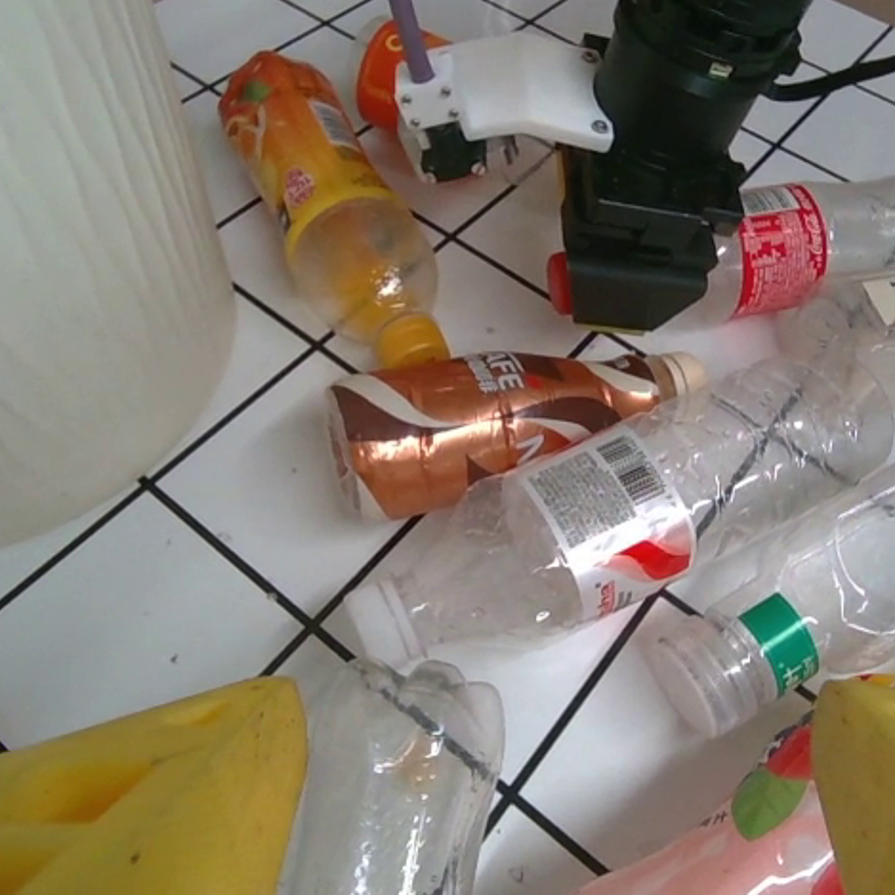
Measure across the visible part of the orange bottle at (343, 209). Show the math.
Physical size ≈ 5.5 cm
Opposite edges: (283, 247), (386, 184)
Size in pixels = √((386 - 283)² + (247 - 184)²) = 121 px
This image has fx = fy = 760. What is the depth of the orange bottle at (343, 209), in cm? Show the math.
Depth = focal length · physical size / size in pixels = 760 · 5.5 / 121 = 34.5 cm
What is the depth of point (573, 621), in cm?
26.7
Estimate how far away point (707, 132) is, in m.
0.265
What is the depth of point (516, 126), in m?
0.263
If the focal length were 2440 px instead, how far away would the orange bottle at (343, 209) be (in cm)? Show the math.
Depth = focal length · physical size / size in pixels = 2440 · 5.5 / 121 = 110.9 cm
